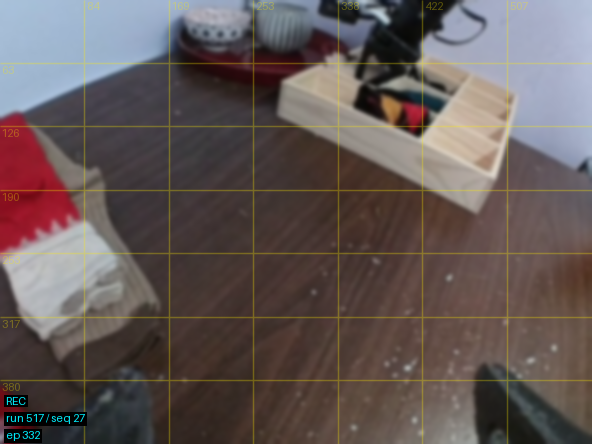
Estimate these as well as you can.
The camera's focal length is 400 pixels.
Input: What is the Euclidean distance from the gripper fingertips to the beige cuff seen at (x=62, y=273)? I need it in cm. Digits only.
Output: 22.5
